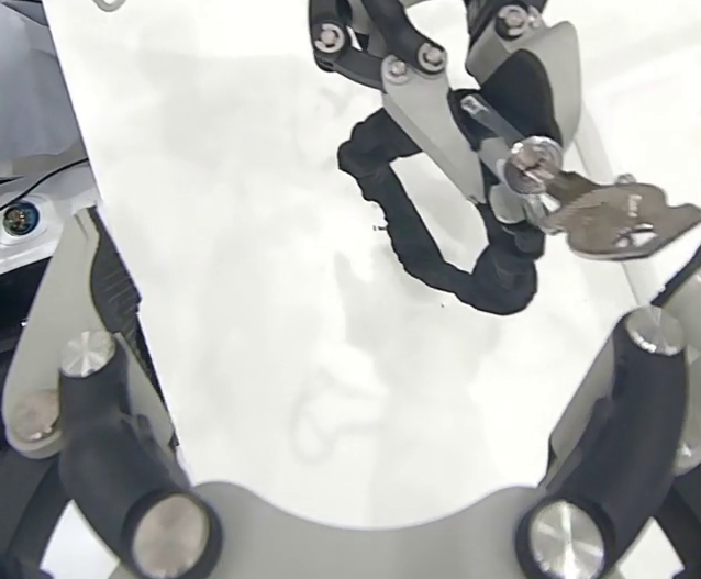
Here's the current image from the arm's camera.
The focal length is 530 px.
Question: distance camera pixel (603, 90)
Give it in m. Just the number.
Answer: 0.367

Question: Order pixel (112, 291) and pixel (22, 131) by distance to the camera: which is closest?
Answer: pixel (112, 291)

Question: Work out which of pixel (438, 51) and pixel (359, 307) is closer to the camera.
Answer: pixel (438, 51)

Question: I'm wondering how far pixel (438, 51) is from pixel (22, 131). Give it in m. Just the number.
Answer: 0.664

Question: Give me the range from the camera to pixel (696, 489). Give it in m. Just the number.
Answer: 0.087

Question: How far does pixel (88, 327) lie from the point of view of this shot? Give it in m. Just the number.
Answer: 0.098

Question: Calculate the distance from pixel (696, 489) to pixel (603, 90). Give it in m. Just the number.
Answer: 0.360

